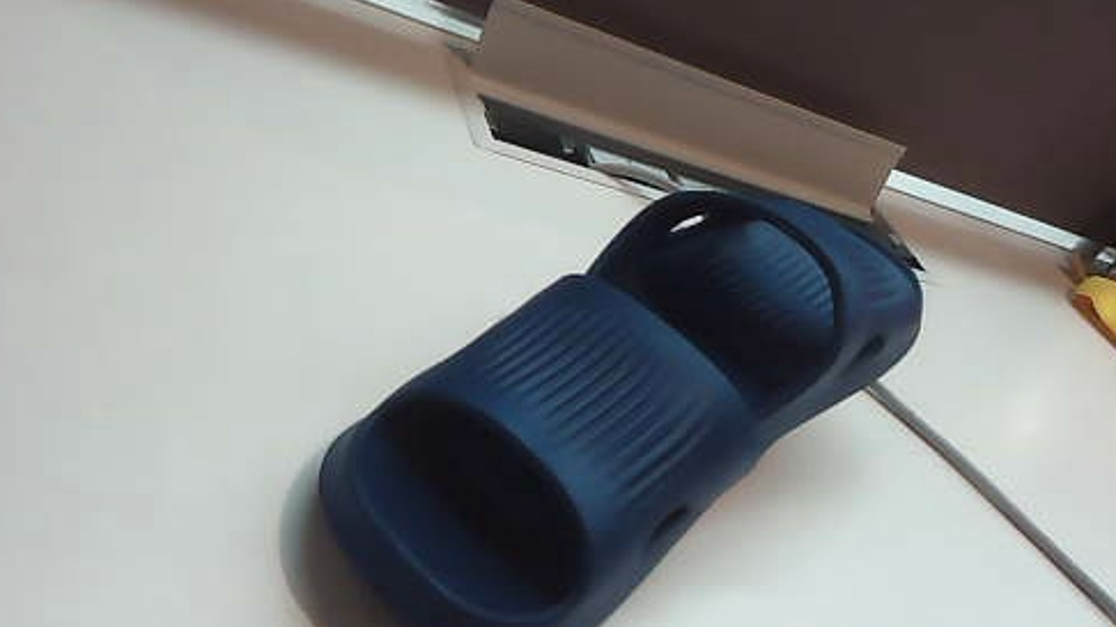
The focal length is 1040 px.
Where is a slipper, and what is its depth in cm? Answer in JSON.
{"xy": [515, 490], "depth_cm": 35.3}
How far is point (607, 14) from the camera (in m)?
0.728
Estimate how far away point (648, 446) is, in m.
0.358
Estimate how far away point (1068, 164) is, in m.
0.919
